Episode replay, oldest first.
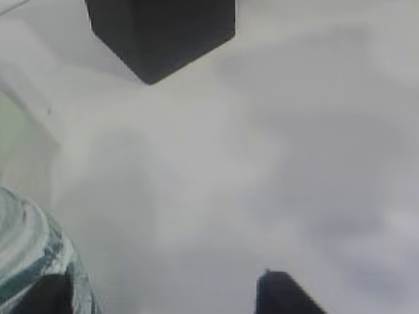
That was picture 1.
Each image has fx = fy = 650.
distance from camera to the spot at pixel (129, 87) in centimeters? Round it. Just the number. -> 43
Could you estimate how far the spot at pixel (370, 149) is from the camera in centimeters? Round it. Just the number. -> 39
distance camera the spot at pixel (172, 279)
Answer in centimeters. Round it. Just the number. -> 34
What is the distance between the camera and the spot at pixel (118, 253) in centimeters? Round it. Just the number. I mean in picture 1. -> 35
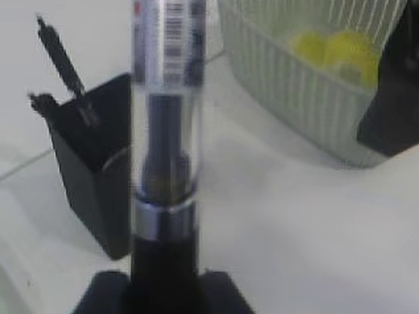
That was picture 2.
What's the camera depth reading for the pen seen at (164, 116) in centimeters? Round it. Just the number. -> 10
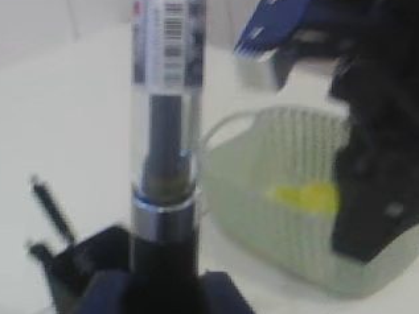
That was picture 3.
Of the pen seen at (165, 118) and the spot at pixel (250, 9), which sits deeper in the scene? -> spot at pixel (250, 9)
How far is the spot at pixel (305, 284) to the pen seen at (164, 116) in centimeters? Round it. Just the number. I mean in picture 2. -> 41
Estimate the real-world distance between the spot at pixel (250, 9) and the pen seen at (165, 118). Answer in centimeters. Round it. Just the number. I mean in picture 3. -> 148
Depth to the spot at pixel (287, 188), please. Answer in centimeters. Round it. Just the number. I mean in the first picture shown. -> 37
